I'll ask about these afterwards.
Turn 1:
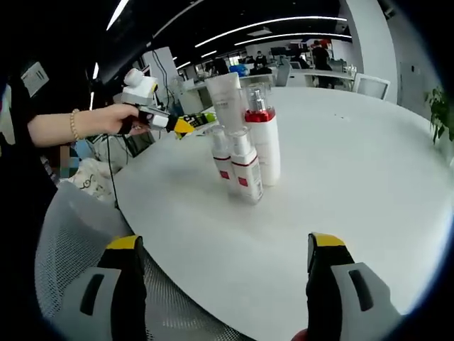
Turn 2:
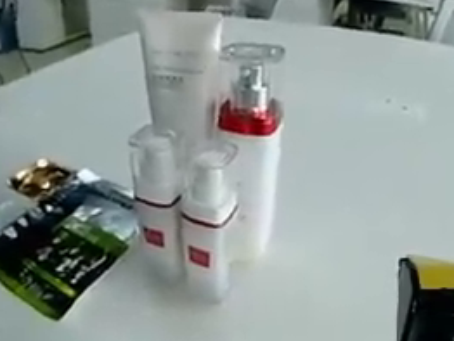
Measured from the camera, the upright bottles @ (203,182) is 7.9 inches away.
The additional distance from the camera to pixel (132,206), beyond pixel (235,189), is 4.9 inches.
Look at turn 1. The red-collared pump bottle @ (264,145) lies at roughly 8.0 inches from the camera.
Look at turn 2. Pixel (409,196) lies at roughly 14.1 inches from the camera.
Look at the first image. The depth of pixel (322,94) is 24.6 inches.
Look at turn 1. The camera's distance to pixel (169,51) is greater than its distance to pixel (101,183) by 107.8 inches.
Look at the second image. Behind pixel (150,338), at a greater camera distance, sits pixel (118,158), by 7.5 inches.
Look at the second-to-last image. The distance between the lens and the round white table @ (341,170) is 8.8 inches.
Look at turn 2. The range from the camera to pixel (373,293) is 10.2 inches.
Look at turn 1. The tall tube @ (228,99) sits 7.9 inches from the camera.
